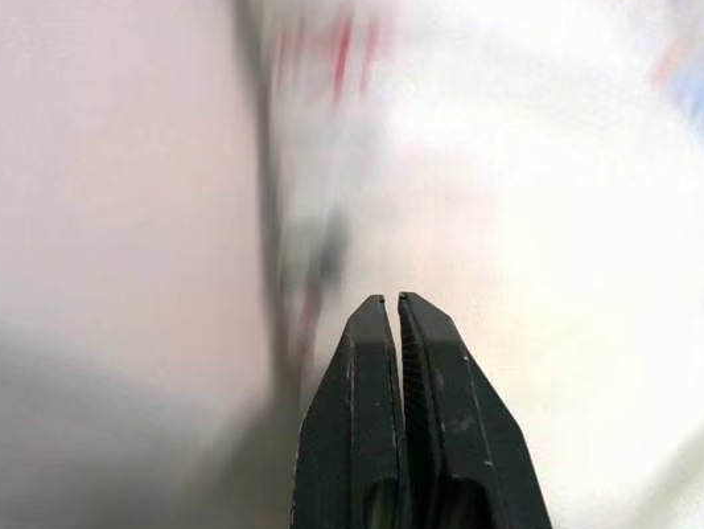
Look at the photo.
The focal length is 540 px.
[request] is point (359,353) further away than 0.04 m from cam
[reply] yes
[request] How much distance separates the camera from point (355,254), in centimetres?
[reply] 13.5 cm
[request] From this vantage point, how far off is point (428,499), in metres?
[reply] 0.072 m
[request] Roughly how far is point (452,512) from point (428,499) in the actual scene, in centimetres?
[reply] 0.4 cm
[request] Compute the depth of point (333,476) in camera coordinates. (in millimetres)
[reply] 68 mm
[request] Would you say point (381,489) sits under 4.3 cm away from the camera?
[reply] no
